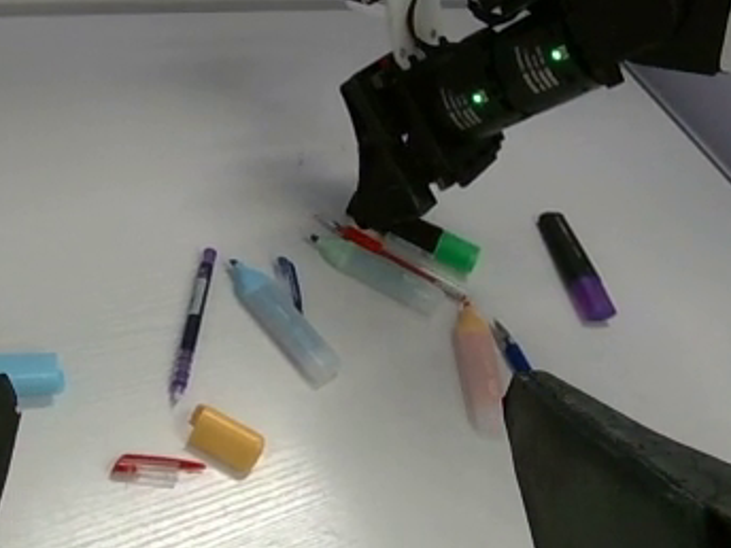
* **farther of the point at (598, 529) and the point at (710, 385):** The point at (710, 385).
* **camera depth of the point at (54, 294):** 49.1cm.
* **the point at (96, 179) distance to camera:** 55.9cm.
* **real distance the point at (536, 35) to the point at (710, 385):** 33.1cm.
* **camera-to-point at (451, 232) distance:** 65.7cm.
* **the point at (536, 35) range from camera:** 46.9cm.
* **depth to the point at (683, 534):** 8.7cm.
